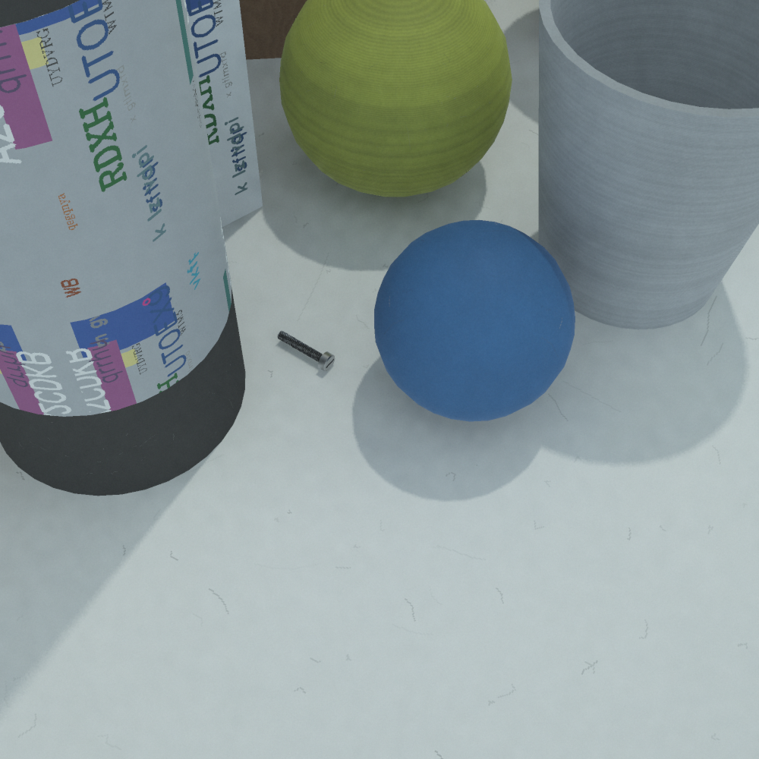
How far do you reckon the bolt seen at (308, 351) is from the ball seen at (474, 320)?
about 7 centimetres
In this photo, does the bolt seen at (308, 351) lie less than 43 centimetres from the point the shot was taken from?
yep
Which is at a greater distance from the camera, the ball seen at (474, 320) or point (536, 196)?
point (536, 196)
